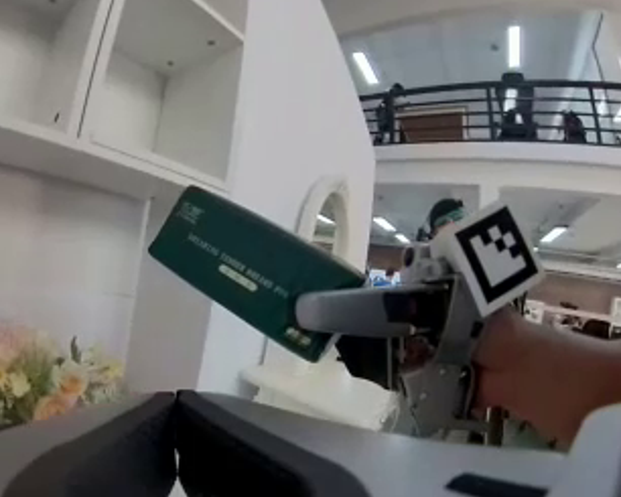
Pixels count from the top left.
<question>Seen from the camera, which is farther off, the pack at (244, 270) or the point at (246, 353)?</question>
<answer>the point at (246, 353)</answer>
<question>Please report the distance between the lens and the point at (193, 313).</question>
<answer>21 inches</answer>
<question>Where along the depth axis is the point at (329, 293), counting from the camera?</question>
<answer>8 inches</answer>
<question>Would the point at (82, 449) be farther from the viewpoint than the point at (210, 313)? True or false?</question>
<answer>false</answer>
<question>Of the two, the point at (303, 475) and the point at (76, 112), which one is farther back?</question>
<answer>the point at (76, 112)</answer>
